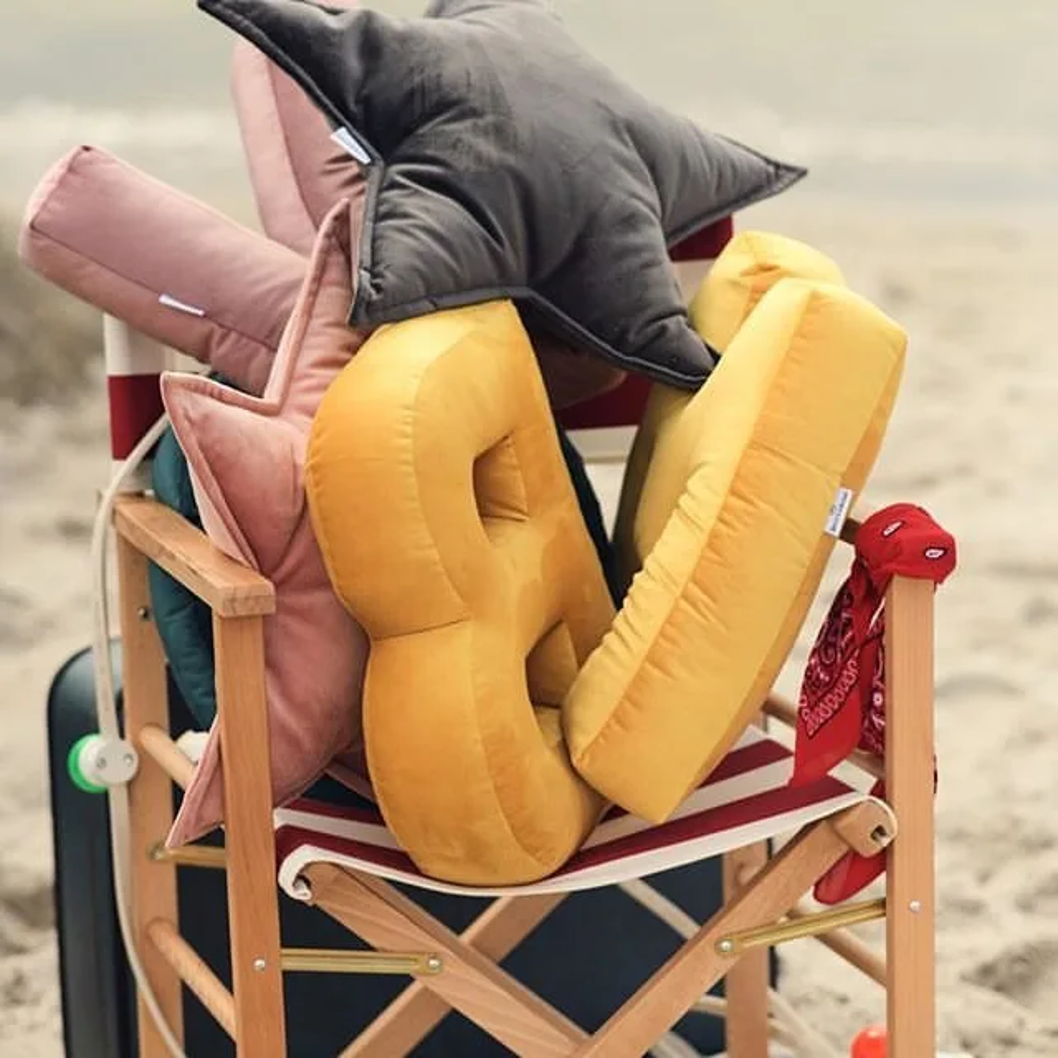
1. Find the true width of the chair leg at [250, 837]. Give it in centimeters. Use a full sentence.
From the image, the width of the chair leg at [250, 837] is estimated at 3 cm.
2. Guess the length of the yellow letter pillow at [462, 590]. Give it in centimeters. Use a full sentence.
Lengthwise, the yellow letter pillow at [462, 590] comes in at around 40 cm.
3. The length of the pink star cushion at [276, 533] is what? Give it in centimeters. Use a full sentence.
The longest visible dimension of the pink star cushion at [276, 533] is 43 cm.
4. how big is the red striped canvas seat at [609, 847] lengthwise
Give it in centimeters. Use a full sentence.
The real-world length of the red striped canvas seat at [609, 847] comes to approximately 43 cm.
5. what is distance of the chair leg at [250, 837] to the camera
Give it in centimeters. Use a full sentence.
The range from the camera to the chair leg at [250, 837] is 194 cm.
